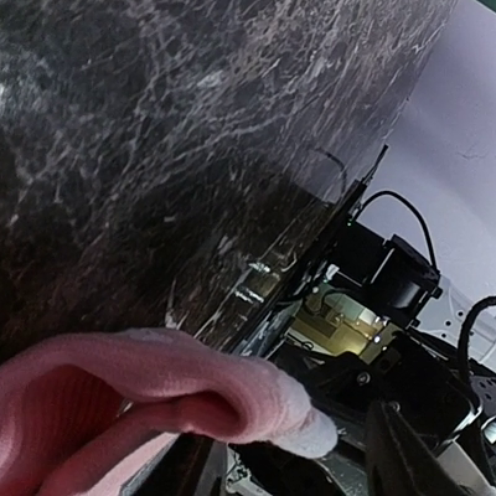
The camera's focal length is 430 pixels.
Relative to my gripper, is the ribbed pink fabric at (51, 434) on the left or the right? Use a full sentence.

The lateral correction needed for the ribbed pink fabric at (51, 434) is to the left.

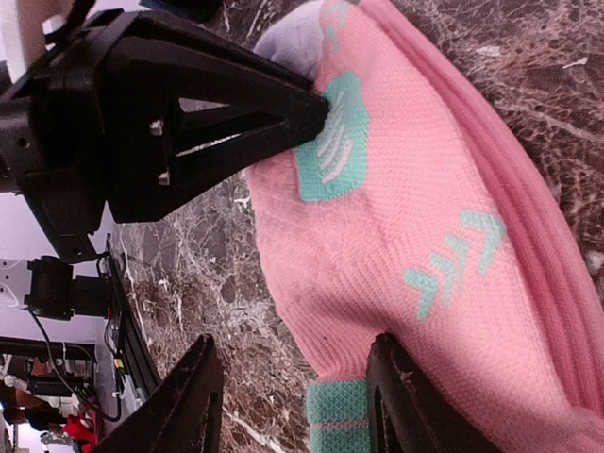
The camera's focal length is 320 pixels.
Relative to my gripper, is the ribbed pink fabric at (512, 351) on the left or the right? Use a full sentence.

The lateral correction needed for the ribbed pink fabric is to the right.

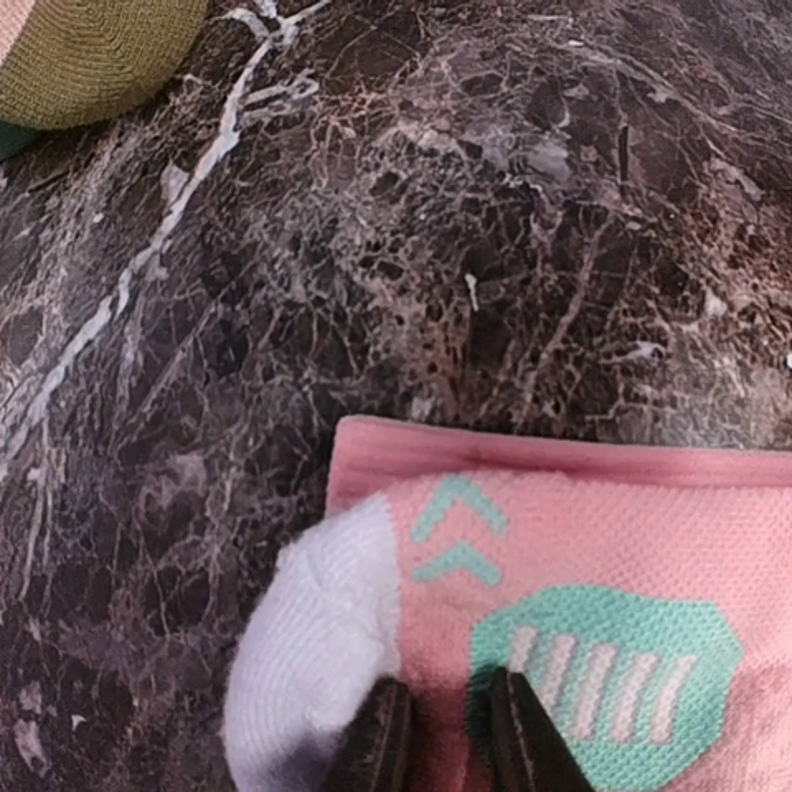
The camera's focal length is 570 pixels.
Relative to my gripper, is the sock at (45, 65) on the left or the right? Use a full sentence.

The lateral correction needed for the sock at (45, 65) is to the left.

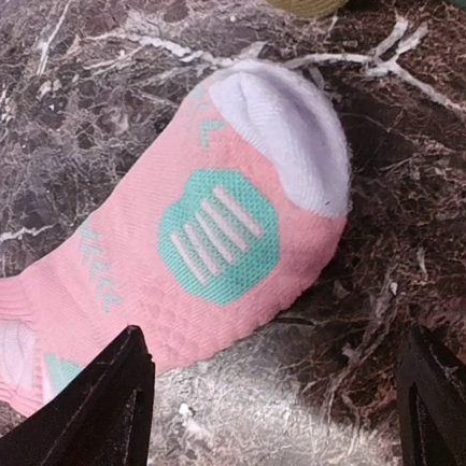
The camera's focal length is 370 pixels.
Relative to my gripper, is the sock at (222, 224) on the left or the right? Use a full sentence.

The lateral correction needed for the sock at (222, 224) is to the left.

